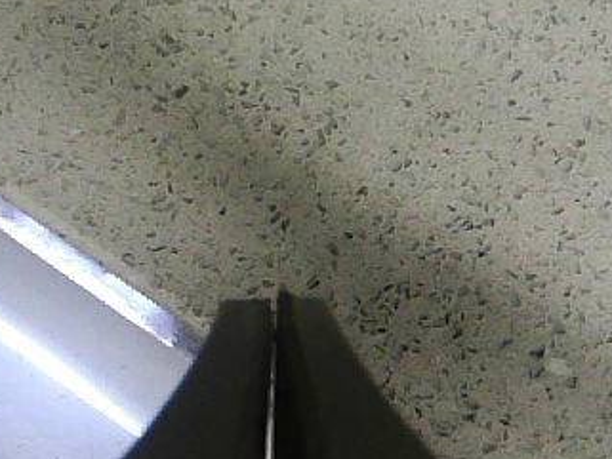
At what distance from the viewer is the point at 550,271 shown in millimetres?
213

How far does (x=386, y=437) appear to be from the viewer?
8.4cm

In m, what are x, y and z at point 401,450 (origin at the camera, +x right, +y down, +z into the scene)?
(0.008, 0.018, 0.082)

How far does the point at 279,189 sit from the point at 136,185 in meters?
0.032

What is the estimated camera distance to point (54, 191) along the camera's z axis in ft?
0.663

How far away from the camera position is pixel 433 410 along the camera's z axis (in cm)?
20.0

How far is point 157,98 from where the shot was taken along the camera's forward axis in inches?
8.38

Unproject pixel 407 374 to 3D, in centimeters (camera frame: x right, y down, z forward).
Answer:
(2.1, 3.0, 20.1)

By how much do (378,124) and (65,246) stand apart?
3.00 inches

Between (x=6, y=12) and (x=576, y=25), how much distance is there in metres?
0.140

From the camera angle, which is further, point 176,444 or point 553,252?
point 553,252

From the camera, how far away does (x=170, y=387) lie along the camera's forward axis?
0.219 metres

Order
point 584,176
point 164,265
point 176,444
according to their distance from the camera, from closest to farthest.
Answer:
point 176,444
point 164,265
point 584,176

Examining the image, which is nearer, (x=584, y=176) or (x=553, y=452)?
(x=553, y=452)

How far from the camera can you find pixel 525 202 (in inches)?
8.57

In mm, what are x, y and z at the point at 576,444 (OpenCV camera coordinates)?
(56, 44, 202)

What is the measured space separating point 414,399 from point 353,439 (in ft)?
0.392

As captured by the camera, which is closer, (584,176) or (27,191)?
(27,191)

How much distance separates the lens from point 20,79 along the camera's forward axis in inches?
8.25

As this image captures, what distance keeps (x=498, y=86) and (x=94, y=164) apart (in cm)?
9.8

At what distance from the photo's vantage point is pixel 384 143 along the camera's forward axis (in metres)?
0.217

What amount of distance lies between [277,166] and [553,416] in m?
0.079

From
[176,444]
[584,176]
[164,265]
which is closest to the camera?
[176,444]
